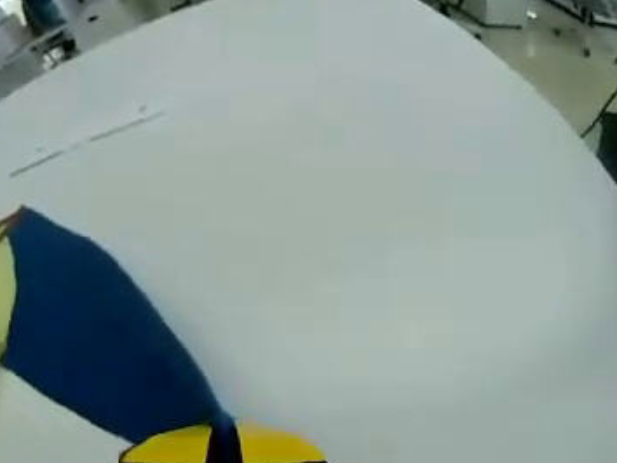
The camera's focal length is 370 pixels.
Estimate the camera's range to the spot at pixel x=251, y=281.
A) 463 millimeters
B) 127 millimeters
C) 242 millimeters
C
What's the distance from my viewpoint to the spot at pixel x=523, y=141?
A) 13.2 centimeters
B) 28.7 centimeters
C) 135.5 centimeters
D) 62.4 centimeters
B
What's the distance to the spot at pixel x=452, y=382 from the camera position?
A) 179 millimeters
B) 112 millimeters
A
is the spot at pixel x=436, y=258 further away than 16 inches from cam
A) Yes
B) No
B
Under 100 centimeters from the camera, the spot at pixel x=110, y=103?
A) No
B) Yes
B
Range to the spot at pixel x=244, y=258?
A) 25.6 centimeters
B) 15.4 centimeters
A
